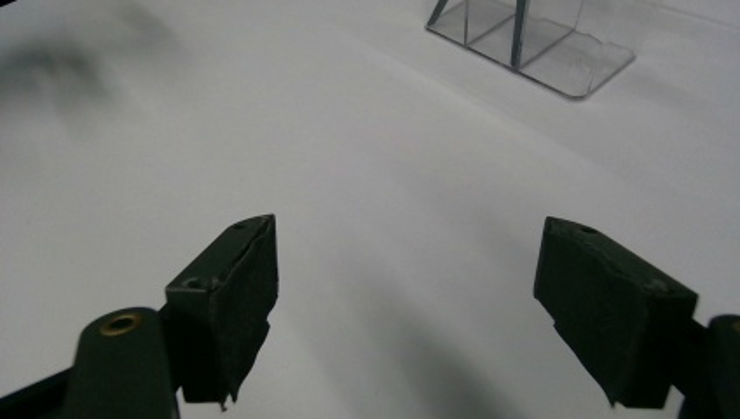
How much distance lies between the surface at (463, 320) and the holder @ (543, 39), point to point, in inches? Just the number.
7.4

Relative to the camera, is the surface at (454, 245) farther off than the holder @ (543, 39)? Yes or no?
No

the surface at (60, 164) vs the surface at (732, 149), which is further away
surface at (60, 164)

